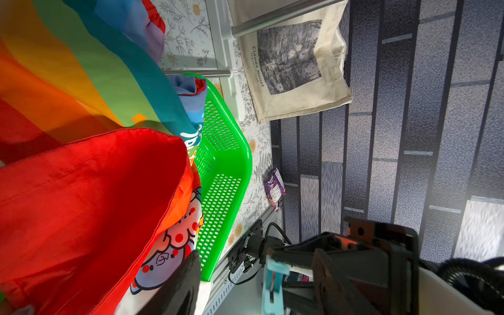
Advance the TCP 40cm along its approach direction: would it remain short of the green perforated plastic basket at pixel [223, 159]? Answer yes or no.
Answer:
no
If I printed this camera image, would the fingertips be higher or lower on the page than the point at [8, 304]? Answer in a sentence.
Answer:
The fingertips are higher in the camera image.
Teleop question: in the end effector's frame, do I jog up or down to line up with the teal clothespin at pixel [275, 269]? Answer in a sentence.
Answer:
For pointing at the teal clothespin at pixel [275, 269], the required vertical shift in the tool frame is down.
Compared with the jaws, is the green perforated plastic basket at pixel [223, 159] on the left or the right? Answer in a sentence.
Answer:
Relative to the gripper, the green perforated plastic basket at pixel [223, 159] is on the left.
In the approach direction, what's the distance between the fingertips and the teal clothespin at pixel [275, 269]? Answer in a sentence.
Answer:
The remaining forward travel before the fingers are even with the teal clothespin at pixel [275, 269] is 15mm.
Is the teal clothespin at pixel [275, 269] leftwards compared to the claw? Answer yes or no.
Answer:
no
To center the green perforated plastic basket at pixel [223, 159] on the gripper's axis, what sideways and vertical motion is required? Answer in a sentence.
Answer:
The alignment correction needed for the green perforated plastic basket at pixel [223, 159] in the gripper's own frame is 80mm left and 122mm down.
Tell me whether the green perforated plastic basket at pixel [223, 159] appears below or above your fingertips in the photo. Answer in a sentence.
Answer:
The green perforated plastic basket at pixel [223, 159] appears above the fingertips in the photo.
